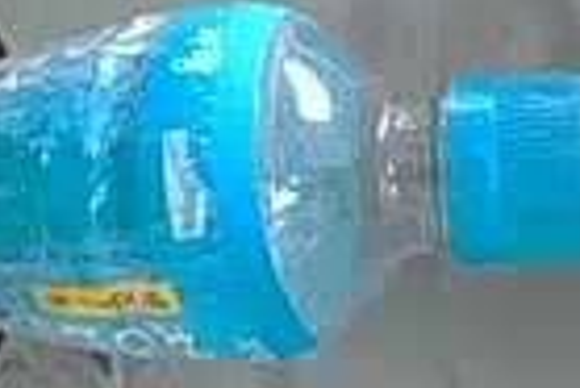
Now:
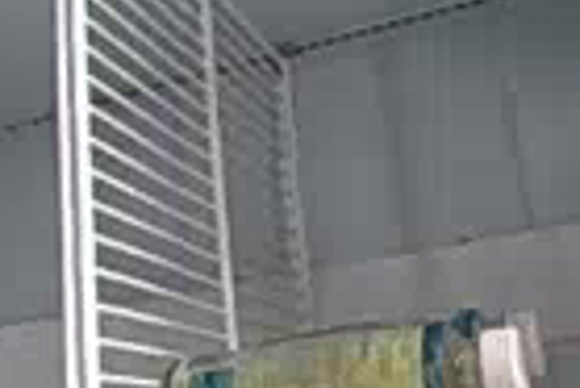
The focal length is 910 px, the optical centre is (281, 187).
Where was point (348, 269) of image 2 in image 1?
out of view
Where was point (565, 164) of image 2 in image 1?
out of view
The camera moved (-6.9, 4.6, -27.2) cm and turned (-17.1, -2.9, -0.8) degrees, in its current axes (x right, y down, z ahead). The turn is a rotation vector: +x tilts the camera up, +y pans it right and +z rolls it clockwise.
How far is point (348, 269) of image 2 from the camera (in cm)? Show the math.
In image 1: out of view, so can't triangulate
Estimated depth ≈ 73.9 cm
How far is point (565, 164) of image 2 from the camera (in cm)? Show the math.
In image 1: out of view, so can't triangulate
Estimated depth ≈ 71.5 cm
